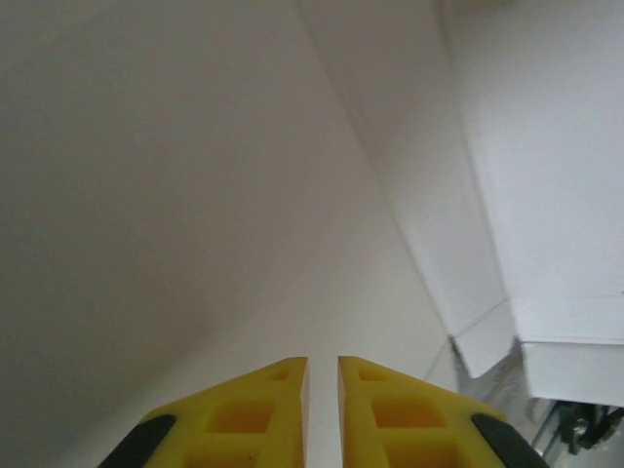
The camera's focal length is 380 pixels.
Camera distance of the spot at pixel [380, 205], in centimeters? It's about 16.0 cm away.
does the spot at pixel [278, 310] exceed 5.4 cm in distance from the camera Yes
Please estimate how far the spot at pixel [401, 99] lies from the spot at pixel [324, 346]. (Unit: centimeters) About 10.6 cm apart.
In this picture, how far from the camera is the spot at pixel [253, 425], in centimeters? Roughly 7.2 cm from the viewpoint.
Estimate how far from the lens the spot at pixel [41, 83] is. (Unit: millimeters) Roughly 87 mm from the viewpoint.
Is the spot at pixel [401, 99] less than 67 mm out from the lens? No
